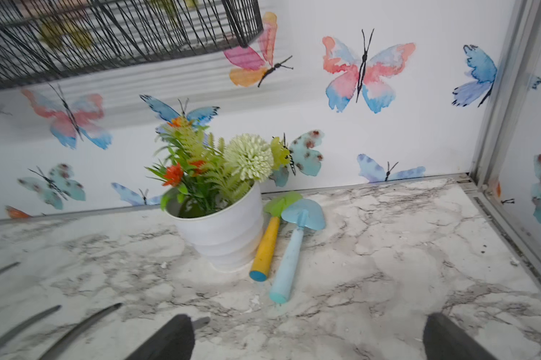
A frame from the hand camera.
Centering the tool tip on the trowel at 293,245 calls for a sideways translation of 1.8 cm left.
The white flowerpot at 221,233 lies to the gripper's left.
The forward distance from the fingertips along the gripper's axis to the trowel at 293,245 is 21.7 cm.
